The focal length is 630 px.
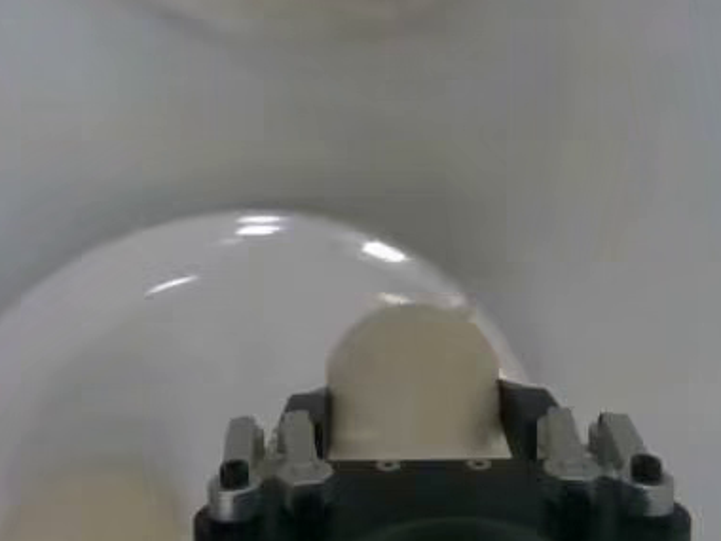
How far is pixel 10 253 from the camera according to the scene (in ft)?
1.003

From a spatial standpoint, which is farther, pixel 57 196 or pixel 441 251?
pixel 441 251

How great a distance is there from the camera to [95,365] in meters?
0.303

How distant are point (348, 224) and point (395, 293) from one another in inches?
1.80

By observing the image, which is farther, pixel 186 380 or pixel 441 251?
pixel 441 251

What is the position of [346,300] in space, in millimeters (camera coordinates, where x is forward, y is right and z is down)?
(330, -7, 16)

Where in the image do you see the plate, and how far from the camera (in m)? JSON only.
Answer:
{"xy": [169, 287], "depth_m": 0.309}

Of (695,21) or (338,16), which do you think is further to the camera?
(695,21)

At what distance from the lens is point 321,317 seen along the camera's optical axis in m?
0.329

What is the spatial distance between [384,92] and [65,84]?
0.164 m

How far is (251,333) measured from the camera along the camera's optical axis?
322 millimetres

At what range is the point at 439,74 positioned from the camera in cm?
36.0

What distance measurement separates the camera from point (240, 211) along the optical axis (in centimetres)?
31.6

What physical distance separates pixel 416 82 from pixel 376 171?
58 mm

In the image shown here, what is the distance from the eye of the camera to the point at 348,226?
32.8 centimetres

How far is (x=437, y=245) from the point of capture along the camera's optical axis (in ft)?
1.163

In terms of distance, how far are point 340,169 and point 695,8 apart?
27.1cm

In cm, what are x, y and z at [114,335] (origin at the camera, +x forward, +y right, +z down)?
(30.4, -11.6, 3.0)
